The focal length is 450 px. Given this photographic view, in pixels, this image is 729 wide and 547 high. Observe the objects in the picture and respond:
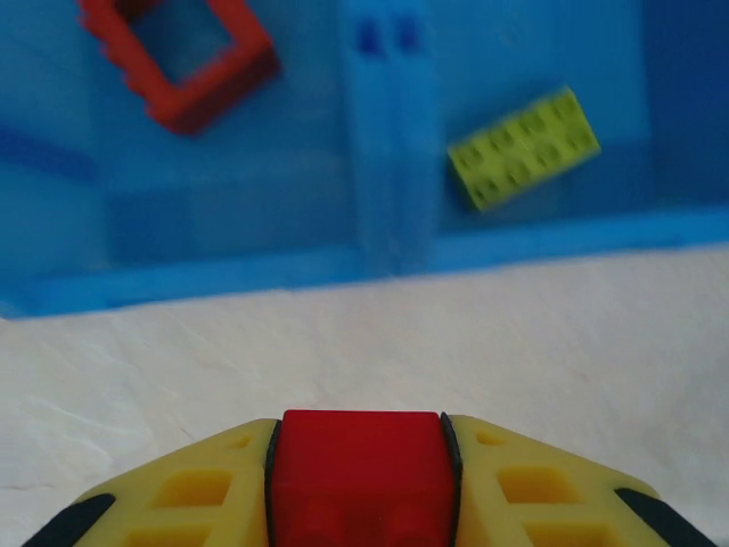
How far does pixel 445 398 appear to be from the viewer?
0.230 meters

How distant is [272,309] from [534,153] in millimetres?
146

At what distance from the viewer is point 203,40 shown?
21.9cm

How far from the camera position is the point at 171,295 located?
173 millimetres

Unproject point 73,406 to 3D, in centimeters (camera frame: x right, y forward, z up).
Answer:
(-14.8, 23.0, -6.8)

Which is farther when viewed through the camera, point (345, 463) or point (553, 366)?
point (553, 366)

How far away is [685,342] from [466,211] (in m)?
0.133

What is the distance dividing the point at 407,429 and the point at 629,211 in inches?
8.03

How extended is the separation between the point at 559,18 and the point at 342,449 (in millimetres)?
237

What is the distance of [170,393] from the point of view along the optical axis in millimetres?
230

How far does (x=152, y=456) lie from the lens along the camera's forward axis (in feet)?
0.759

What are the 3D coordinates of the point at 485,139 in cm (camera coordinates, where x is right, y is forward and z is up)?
(5.8, 20.3, 6.2)

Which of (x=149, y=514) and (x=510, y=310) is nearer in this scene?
(x=149, y=514)

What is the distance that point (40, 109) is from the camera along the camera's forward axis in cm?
18.7

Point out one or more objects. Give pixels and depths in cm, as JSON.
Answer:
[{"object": "green lego", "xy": [524, 148], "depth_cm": 20.3}, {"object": "red lego", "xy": [362, 479], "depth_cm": 6.7}]

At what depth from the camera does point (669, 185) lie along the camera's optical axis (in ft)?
0.694

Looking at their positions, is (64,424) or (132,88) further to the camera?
(64,424)

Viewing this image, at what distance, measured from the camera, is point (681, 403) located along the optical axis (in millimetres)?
230
